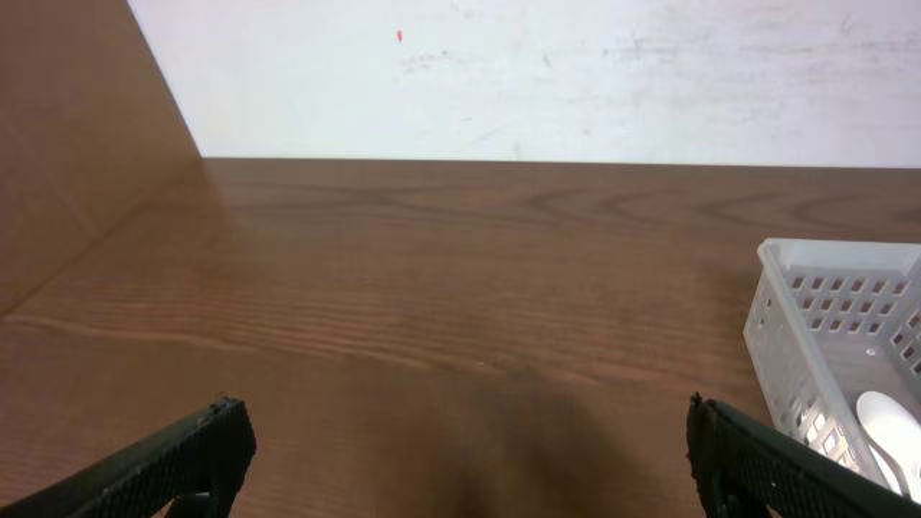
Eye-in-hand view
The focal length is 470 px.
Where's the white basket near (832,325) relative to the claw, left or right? right
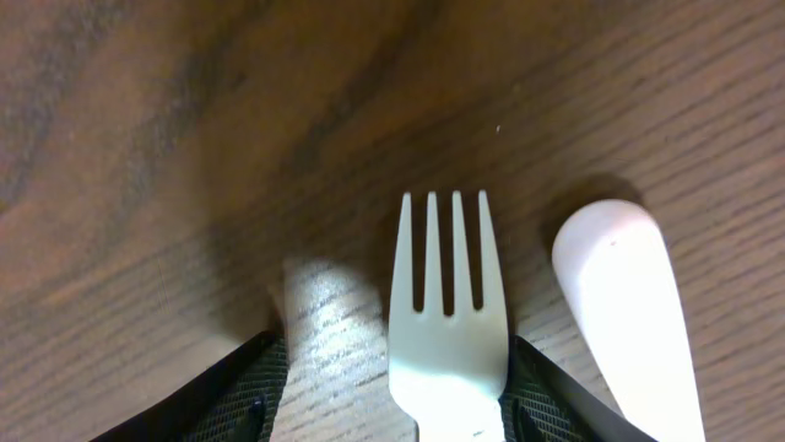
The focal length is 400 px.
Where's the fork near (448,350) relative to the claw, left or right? right
